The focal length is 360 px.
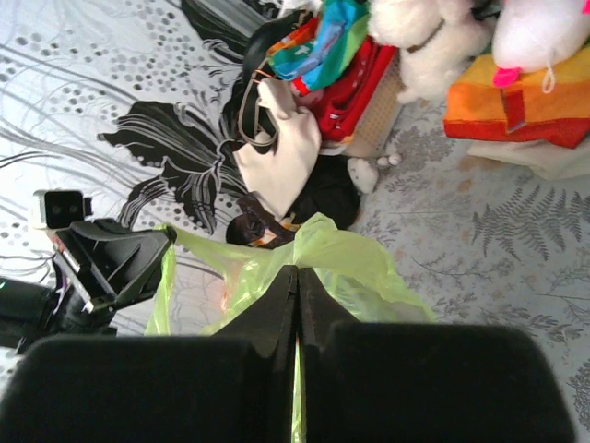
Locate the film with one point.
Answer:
(369, 268)

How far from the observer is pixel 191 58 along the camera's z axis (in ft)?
2.746

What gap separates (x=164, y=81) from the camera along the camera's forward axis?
809mm

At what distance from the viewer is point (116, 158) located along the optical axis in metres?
0.773

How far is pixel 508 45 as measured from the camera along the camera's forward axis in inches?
17.46

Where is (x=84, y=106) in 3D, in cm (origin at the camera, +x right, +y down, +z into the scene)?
(-43.8, -24.7, 73.1)

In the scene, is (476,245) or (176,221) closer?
(476,245)

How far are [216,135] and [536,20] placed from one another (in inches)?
26.64

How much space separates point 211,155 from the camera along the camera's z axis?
0.887 m

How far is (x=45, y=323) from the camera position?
14.39 inches

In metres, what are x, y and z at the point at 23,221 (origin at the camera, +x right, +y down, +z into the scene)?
(-0.537, -0.009, 0.695)

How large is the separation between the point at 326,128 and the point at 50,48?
1.844 ft

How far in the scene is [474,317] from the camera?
0.449 metres

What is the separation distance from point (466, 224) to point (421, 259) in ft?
0.268

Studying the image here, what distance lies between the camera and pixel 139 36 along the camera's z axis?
772 millimetres

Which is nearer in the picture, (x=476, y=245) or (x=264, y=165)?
(x=476, y=245)

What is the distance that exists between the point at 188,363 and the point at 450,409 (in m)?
0.023
